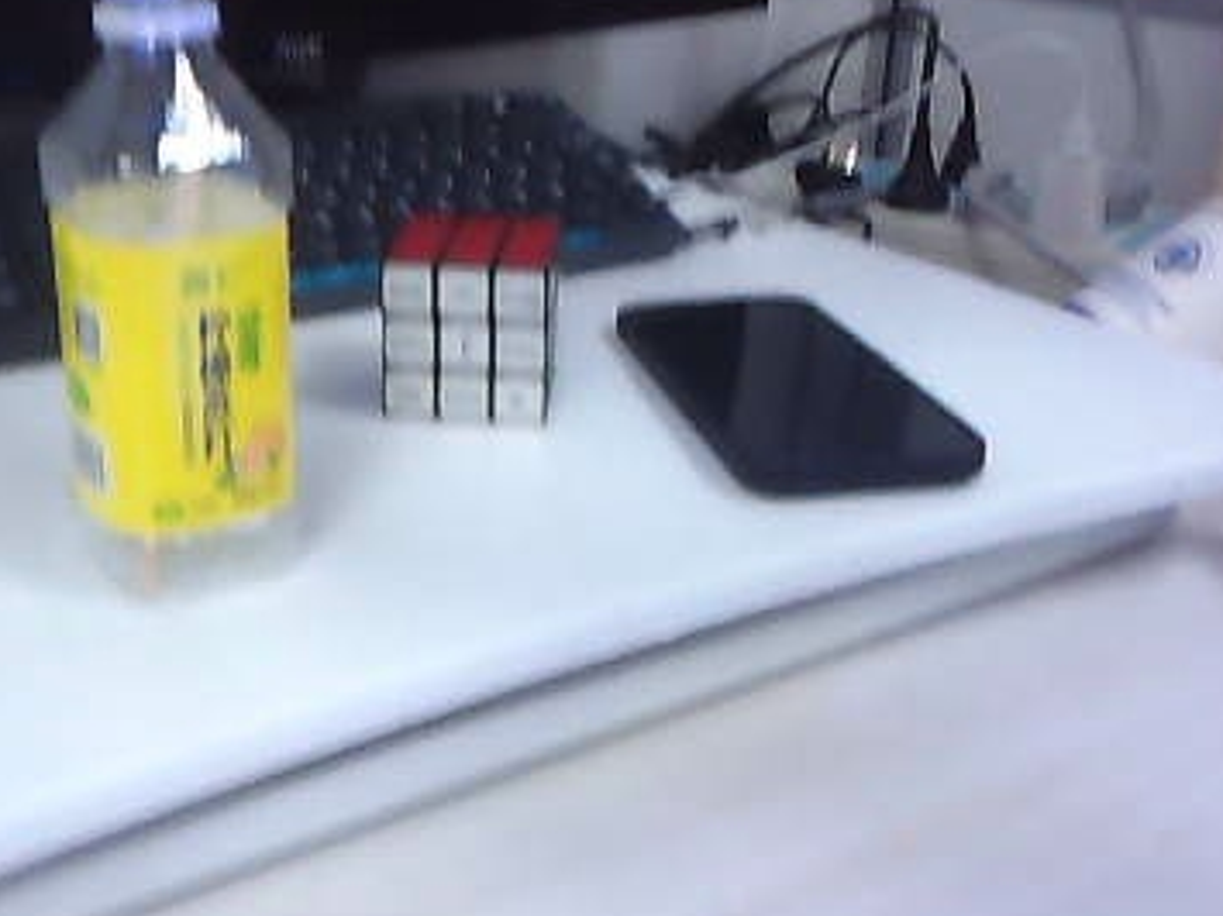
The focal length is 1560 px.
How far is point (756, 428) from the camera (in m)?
0.514
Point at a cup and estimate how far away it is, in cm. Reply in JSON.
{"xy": [1217, 287], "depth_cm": 63.9}
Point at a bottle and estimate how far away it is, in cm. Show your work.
Location: (163, 156)
Edge pixels: (55, 279), (288, 255)
Apparent span = √((288 − 55)² + (279 − 255)²) = 234 px
Real span ≈ 6.1 cm
Depth = focal length × real span ÷ apparent span = 1560 × 6.1 ÷ 234 = 40.7 cm
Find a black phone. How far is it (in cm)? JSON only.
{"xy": [790, 397], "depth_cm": 53.6}
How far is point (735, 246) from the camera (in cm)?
72.4
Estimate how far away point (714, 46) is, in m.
0.972
